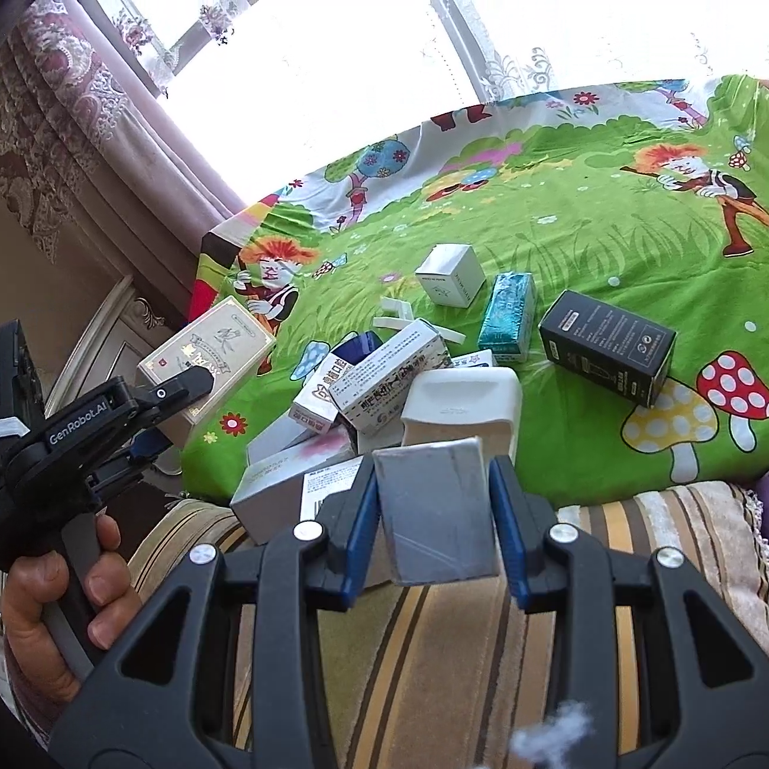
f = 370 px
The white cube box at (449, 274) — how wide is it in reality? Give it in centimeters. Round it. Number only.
6

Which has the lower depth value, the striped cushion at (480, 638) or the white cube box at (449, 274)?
striped cushion

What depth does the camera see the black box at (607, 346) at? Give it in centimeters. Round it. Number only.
20

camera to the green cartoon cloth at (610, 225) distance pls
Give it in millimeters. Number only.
310

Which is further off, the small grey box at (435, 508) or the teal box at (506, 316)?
teal box

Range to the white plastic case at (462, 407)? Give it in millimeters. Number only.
184

